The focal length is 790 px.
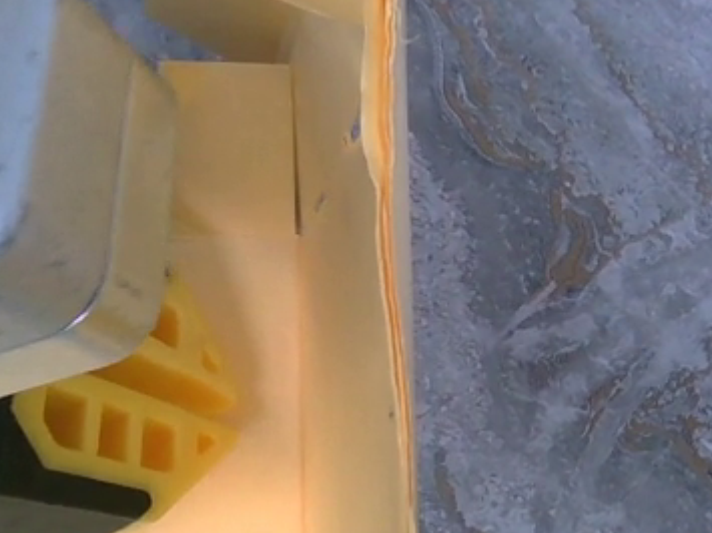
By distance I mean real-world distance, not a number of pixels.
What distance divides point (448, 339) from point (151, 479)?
0.285 ft

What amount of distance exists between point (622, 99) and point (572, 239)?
1.92 inches

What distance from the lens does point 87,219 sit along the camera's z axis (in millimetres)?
82

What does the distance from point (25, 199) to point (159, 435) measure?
0.335 feet

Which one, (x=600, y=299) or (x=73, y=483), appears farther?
(x=600, y=299)

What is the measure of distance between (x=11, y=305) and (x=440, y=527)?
14.6cm

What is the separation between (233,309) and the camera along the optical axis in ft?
0.65

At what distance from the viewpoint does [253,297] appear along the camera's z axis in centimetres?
19.9

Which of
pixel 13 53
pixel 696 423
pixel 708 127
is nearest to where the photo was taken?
pixel 13 53

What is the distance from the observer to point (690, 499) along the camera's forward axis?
0.666 feet

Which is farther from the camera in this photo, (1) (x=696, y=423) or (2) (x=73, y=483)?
(1) (x=696, y=423)

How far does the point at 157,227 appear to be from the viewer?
92 millimetres

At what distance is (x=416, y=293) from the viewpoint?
0.21m

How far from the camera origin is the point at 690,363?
21.3cm

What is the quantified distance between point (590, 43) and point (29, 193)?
20.3cm

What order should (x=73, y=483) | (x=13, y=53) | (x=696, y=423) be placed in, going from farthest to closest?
(x=696, y=423), (x=73, y=483), (x=13, y=53)

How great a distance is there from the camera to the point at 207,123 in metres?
0.20

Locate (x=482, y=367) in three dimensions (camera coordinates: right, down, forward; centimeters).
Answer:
(3.4, 2.7, 20.9)

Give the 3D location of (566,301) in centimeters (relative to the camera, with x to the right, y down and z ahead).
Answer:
(5.9, 1.0, 21.6)

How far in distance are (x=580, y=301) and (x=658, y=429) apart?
0.04 m

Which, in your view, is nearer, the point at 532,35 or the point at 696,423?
the point at 696,423

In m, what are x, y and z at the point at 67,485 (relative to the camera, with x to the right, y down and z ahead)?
(-0.051, 0.039, 0.139)

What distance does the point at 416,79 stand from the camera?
23.1 centimetres
